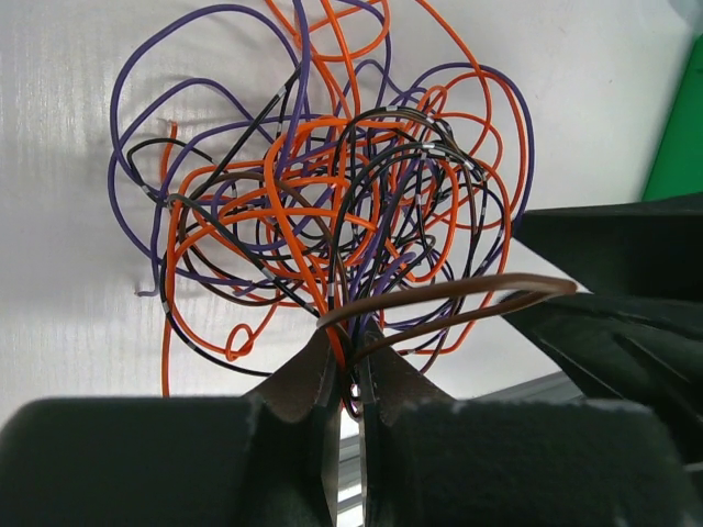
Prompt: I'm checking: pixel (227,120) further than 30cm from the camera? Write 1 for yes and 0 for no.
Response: 0

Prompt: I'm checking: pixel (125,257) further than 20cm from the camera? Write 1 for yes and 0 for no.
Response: 0

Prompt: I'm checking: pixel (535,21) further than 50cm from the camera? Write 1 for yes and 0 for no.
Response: 0

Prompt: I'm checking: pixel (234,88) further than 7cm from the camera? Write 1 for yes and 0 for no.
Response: 1

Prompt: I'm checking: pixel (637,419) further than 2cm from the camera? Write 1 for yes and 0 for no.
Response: 1

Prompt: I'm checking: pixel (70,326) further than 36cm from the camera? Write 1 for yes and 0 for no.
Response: 0

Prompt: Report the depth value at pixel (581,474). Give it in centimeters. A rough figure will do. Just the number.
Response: 3

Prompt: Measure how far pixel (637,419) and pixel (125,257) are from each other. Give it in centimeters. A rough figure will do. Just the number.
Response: 17

